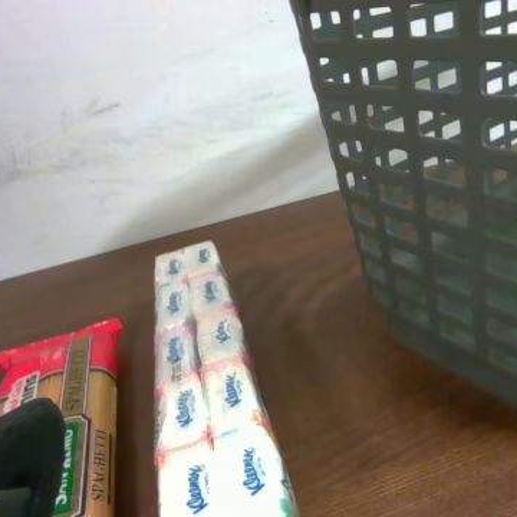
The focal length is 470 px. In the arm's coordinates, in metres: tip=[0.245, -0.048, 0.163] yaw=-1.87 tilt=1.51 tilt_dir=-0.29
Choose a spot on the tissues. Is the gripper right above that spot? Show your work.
Tissues: pixel (217, 395)
Going straight down, the gripper lands: below the image
Offset right in the image ≈ -0.073 m
Offset up in the image ≈ 0.116 m
Image right, in the arm's axes = (cos(yaw), sin(yaw)) = (cos(-1.87), sin(-1.87)) = (-0.295, -0.956)
Image up, in the arm's axes = (-sin(yaw), cos(yaw)) = (0.956, -0.295)
Move = offset right × image right + offset up × image up = -0.073 × (-0.295, -0.956) + 0.116 × (0.956, -0.295) = (0.132, 0.036) m
Target = tip + move = (0.245, -0.048) + (0.132, 0.036) = (0.377, -0.012) m
Distance to move = √(0.132² + 0.036²) = 0.137 m
Lined up (within 0.02 m)? 0.137 ≥ 0.02, so no
